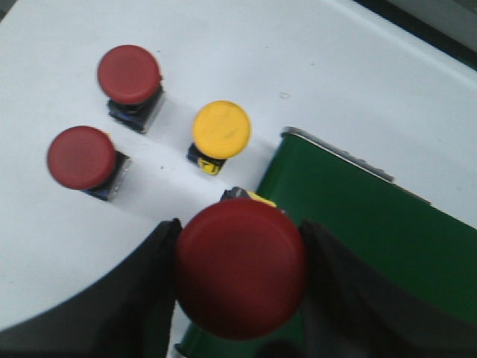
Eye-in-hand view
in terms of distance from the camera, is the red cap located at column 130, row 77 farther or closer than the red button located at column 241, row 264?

Farther.

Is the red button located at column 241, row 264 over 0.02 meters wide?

Yes.

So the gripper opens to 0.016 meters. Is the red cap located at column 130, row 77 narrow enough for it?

No.

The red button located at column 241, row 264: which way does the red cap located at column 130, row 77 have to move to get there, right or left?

Right.

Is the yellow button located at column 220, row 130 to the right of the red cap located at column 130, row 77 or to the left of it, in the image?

Right.

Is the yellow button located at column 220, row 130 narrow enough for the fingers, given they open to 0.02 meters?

No.

